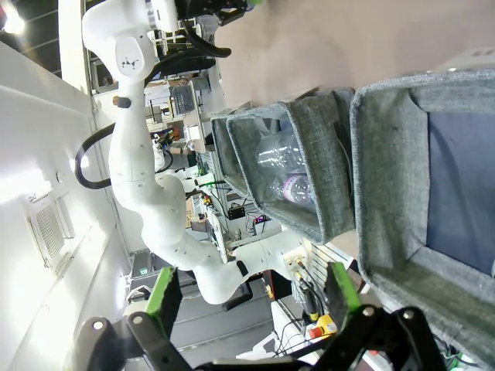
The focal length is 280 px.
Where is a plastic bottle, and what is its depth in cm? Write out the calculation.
Pixel: (279, 154)
Opposite edges: (279, 132), (281, 172)
Size in pixels = sqrt((281 - 279)^2 + (172 - 132)^2) = 40 px
True size: about 8.3 cm
Depth = focal length * true size / size in pixels = 280 * 8.3 / 40 = 58.1 cm
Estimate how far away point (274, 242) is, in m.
0.978
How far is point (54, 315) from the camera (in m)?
2.027
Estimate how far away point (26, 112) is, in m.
2.388
